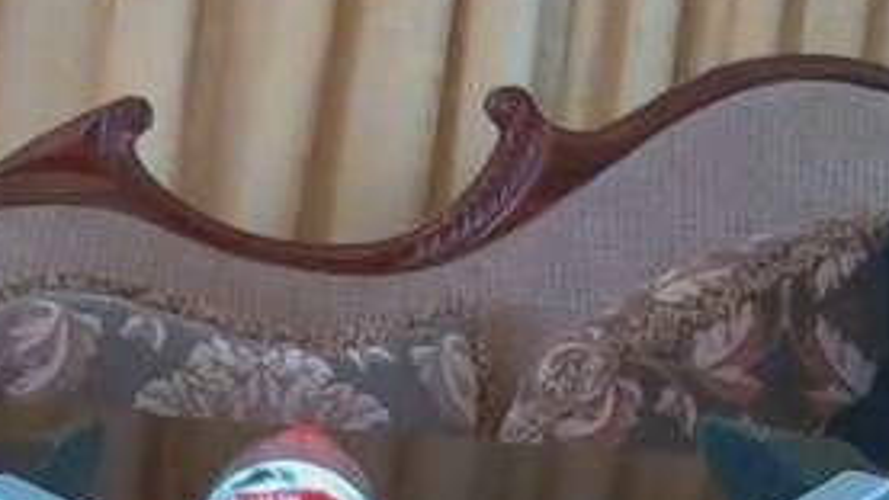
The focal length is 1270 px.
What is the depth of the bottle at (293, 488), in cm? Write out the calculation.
Real size ≈ 5.5 cm
Endpoints: (210, 488), (370, 488)
Size in the image = 370 - 210 = 160 px
Depth = focal length * real size / size in the image = 1270 * 5.5 / 160 = 43.7 cm
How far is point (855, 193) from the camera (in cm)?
187.8
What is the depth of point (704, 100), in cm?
190.2
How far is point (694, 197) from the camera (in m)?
1.87
